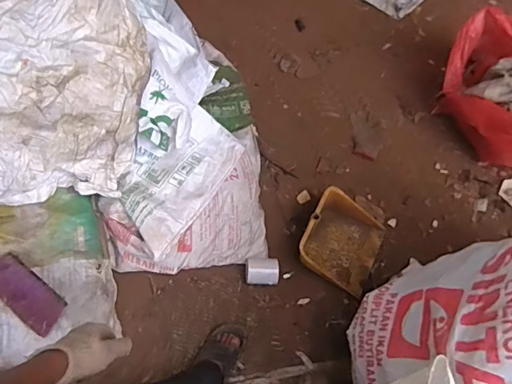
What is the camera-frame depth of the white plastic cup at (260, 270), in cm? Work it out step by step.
Opposite edges: (244, 272), (279, 272)
Physical span parallel to the image plane ≈ 11.4 cm
Span in pixels = 279 - 244 = 35 px
Focal length ≈ 440 px
Depth = focal length × physical span / span in pixels = 440 × 11.4 / 35 = 143.3 cm
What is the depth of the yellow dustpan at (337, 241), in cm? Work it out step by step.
Opposite edges: (360, 206), (324, 279)
Physical span parallel to the image plane ≈ 27.0 cm
Span in pixels = √((360 - 324)² + (279 - 206)²) = 81 px
Depth = focal length × physical span / span in pixels = 440 × 27.0 / 81 = 146.7 cm
